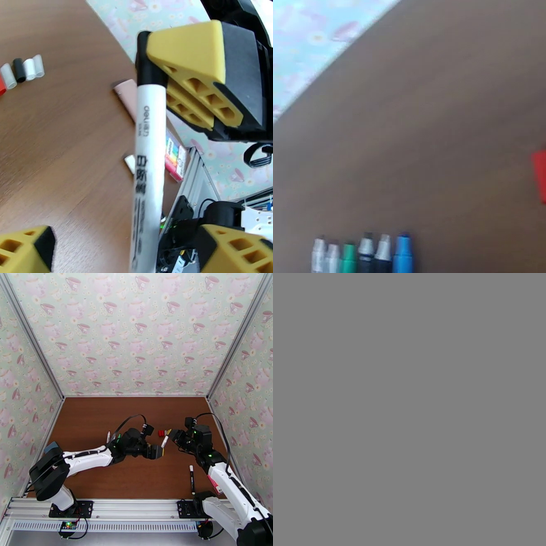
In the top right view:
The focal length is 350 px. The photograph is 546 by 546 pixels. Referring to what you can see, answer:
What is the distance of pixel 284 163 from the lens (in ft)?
2.153

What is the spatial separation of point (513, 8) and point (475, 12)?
54 millimetres

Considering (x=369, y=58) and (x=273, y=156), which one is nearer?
(x=369, y=58)

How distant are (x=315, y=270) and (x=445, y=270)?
8.36 inches

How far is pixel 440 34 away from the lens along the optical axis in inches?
16.22

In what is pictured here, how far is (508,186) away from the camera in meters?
0.282

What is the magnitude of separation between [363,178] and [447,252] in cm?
17.1

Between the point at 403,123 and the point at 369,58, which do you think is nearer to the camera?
the point at 403,123

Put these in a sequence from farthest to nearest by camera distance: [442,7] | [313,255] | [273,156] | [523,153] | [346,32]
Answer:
[273,156] → [346,32] → [313,255] → [442,7] → [523,153]

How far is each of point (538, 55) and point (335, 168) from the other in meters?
0.329

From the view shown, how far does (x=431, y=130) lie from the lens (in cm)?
37.4

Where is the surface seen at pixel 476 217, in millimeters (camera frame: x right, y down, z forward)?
(60, 69, 297)

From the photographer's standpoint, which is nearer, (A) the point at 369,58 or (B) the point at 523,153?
(B) the point at 523,153

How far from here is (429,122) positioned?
37.9cm

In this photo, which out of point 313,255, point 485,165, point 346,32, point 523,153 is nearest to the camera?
point 523,153

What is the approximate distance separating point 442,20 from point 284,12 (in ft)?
0.960

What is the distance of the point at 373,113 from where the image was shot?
46.6cm

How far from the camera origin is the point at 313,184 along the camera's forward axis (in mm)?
540

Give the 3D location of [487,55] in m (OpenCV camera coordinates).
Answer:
(0.081, -0.085, 0.345)

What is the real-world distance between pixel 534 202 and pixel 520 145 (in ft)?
0.165

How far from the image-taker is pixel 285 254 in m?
0.549

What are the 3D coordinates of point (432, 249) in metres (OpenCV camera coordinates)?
(0.023, 0.106, 0.321)

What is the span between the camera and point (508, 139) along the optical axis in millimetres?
297
